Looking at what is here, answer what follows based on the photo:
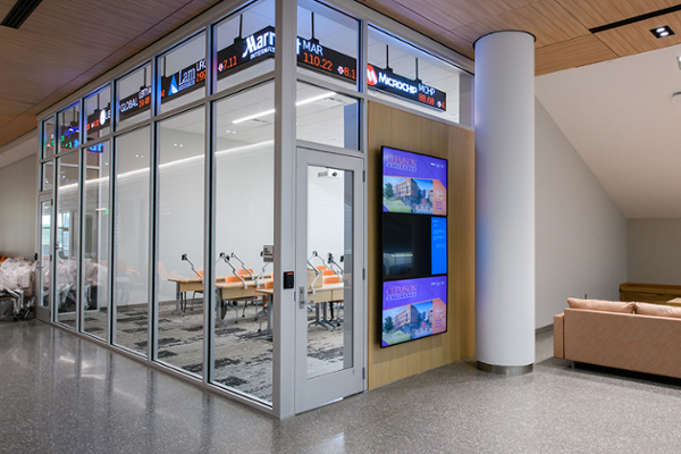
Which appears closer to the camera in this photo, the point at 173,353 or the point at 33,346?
the point at 173,353

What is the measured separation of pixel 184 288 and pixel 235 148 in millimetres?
1630

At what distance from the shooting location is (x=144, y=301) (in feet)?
18.6

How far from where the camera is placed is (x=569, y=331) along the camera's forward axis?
217 inches

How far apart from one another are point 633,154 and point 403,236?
667 cm

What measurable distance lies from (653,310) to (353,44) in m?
4.07

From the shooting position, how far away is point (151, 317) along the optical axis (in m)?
5.56

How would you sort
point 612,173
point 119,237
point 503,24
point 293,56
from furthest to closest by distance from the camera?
point 612,173 → point 119,237 → point 503,24 → point 293,56

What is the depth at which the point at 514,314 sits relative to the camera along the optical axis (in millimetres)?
5172

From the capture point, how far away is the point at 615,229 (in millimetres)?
11031

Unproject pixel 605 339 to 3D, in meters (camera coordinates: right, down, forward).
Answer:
(2.82, 1.20, 5.23)

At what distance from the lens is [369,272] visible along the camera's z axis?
185 inches

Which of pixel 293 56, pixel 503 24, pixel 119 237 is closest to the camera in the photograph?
pixel 293 56

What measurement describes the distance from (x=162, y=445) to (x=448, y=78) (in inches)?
187

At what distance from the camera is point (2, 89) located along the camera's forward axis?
725 cm

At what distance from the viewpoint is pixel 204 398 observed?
442 cm

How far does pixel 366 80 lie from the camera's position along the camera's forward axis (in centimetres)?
467

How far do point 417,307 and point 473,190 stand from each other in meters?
1.80

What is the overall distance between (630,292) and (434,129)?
8312 millimetres

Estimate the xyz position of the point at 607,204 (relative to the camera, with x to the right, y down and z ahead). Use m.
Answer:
(5.81, -0.48, 10.68)

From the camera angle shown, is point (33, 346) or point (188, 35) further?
point (33, 346)

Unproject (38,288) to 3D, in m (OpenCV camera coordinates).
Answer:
(-5.34, 1.09, 8.67)

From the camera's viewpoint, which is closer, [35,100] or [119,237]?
[119,237]
